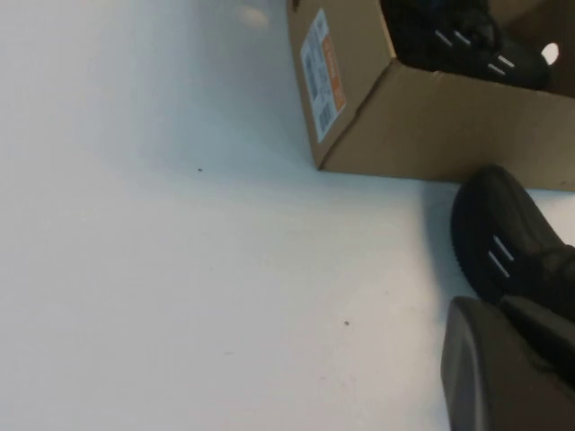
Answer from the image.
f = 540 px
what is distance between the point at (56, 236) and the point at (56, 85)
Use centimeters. It's about 12.8 cm.
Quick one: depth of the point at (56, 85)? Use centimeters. About 41.0 cm from the camera.
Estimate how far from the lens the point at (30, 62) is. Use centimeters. Looks like 41.2 cm.
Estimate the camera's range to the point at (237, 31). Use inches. Maybe 20.2 in.
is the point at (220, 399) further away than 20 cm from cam Yep.
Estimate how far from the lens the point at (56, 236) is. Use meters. Around 0.353 m.
